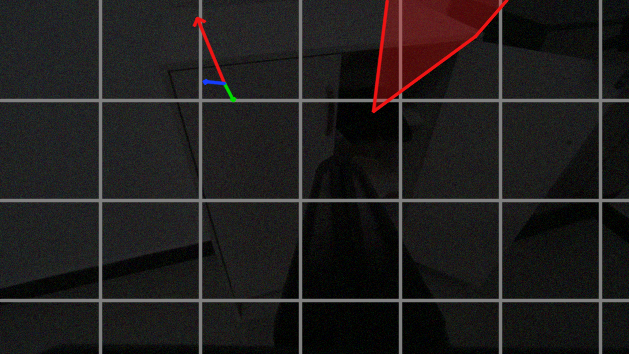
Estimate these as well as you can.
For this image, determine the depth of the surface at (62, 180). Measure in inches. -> Close to 30.2 inches.
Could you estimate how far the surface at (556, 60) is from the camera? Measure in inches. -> About 19.6 inches.
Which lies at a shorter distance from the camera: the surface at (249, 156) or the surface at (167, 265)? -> The surface at (249, 156) is closer.
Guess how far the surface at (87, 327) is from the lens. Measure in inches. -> Close to 36.3 inches.
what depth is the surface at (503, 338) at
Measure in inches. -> 37.3 inches.
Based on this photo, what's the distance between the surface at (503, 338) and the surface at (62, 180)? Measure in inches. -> Somewhere around 49.9 inches.
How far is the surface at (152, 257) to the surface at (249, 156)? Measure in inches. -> 26.8 inches
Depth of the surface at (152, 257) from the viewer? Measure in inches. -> Roughly 40.0 inches from the viewpoint.
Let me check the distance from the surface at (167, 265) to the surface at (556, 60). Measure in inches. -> The distance is about 44.1 inches.
